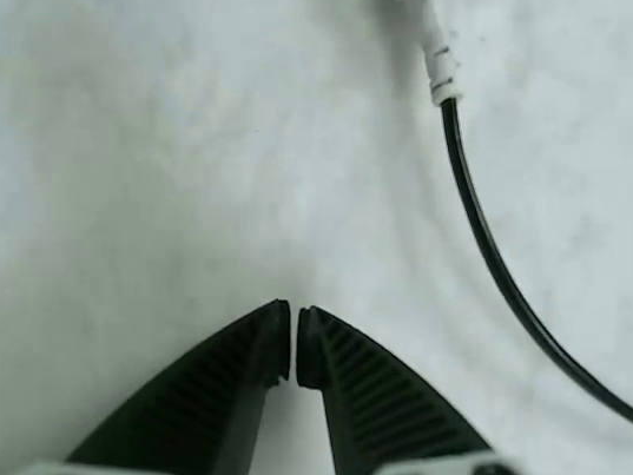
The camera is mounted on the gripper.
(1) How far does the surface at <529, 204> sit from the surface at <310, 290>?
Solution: ~0.070 meters
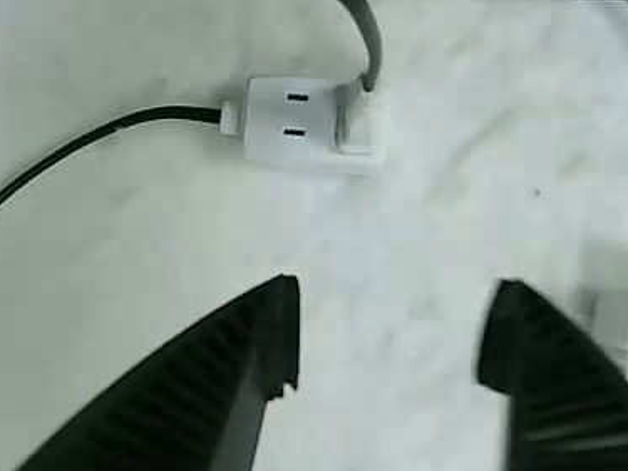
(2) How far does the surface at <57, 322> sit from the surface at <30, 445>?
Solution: ~0.040 meters
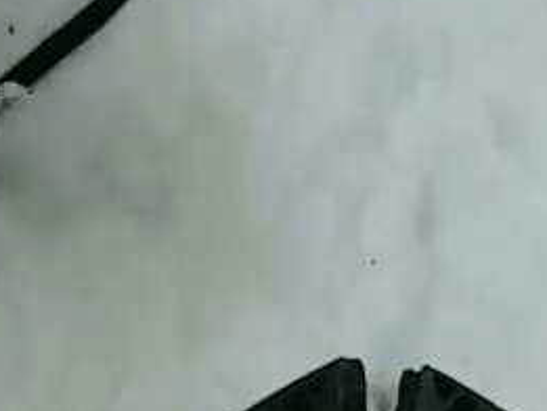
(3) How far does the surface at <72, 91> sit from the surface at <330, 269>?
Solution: ~0.065 meters
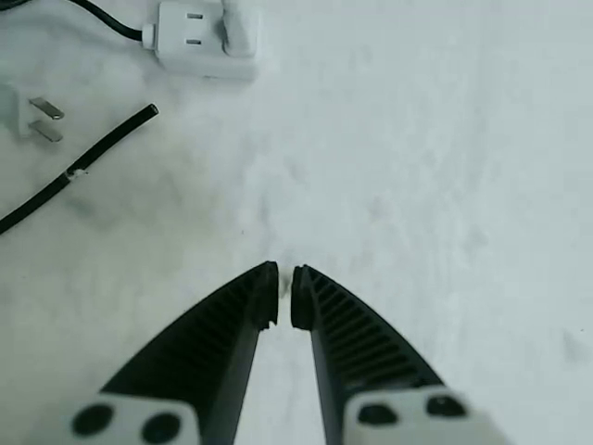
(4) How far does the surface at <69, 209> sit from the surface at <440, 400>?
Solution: ~0.190 meters
